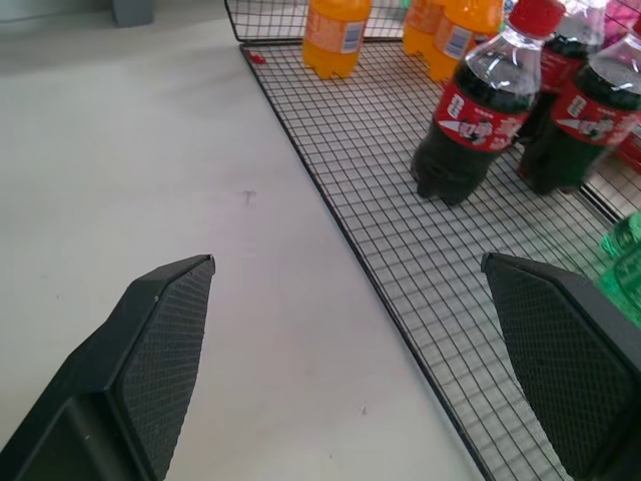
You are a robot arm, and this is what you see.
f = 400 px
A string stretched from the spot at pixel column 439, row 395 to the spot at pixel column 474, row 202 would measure eighteen centimetres.
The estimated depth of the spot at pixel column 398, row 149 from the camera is thirty-eight centimetres.
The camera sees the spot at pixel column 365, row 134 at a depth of thirty-eight centimetres.
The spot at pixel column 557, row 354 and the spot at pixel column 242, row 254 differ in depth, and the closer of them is the spot at pixel column 557, row 354.
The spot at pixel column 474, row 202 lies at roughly thirty-five centimetres from the camera.
